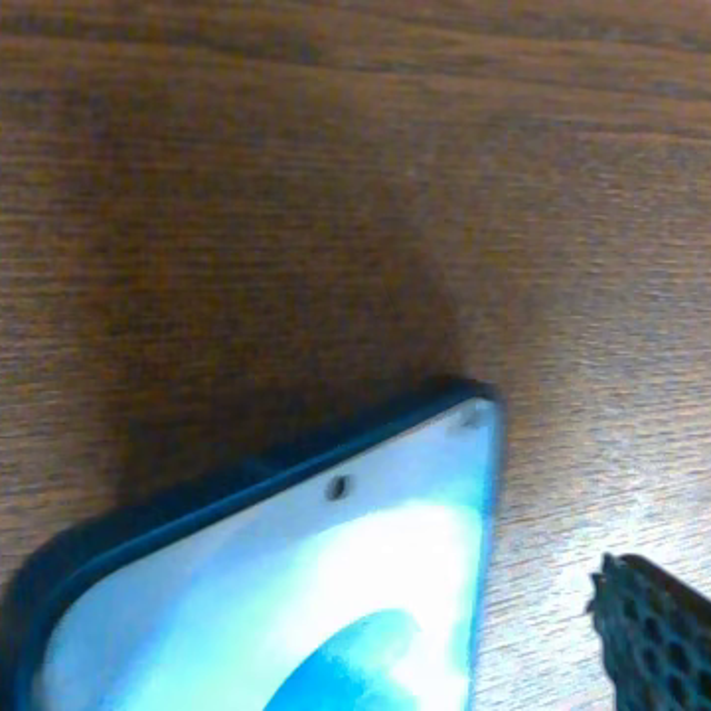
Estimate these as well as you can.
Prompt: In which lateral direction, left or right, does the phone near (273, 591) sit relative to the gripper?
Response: left

